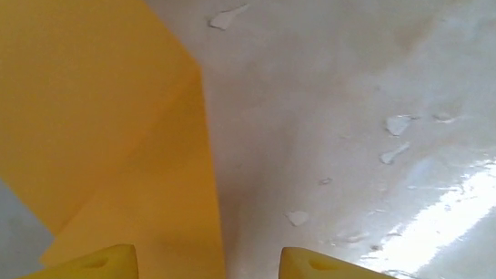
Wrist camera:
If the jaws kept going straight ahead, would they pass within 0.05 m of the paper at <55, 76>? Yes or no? No
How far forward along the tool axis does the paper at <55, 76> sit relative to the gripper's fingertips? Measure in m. 0.075 m
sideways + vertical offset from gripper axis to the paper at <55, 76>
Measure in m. Left by 0.064 m, up by 0.028 m
